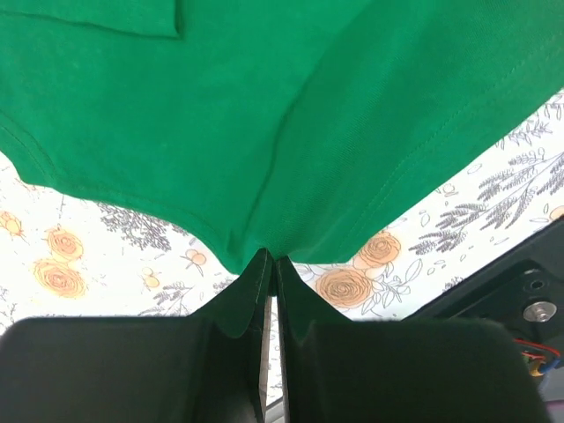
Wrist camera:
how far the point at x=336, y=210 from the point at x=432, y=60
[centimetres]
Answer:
Going straight from the point at x=336, y=210 to the point at x=432, y=60 covers 7.7 centimeters.
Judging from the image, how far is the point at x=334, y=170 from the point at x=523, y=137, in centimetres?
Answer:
Measured point to point, the point at x=334, y=170 and the point at x=523, y=137 are 10.2 centimeters apart.
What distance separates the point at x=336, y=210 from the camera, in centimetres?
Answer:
The z-distance from the camera to the point at x=336, y=210 is 17.0 centimeters.
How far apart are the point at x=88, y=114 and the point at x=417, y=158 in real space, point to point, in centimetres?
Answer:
The point at x=88, y=114 and the point at x=417, y=158 are 16.9 centimeters apart.
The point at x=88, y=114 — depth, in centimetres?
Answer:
Relative to the camera, the point at x=88, y=114 sits at a depth of 18.2 centimeters.
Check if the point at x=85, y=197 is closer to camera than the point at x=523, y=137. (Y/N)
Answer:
N
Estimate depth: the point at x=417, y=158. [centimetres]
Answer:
The point at x=417, y=158 has a depth from the camera of 16.1 centimeters.
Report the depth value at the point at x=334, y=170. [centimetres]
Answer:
The point at x=334, y=170 is at a depth of 16.4 centimeters.
